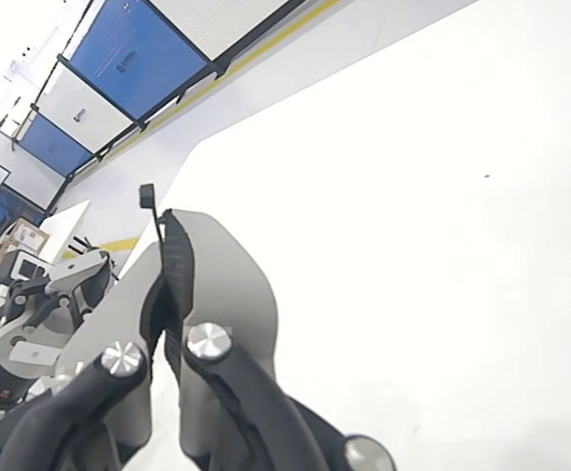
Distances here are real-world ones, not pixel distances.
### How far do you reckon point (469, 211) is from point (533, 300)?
3.1 inches

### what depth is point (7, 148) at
183.8 inches

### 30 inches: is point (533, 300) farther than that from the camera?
no

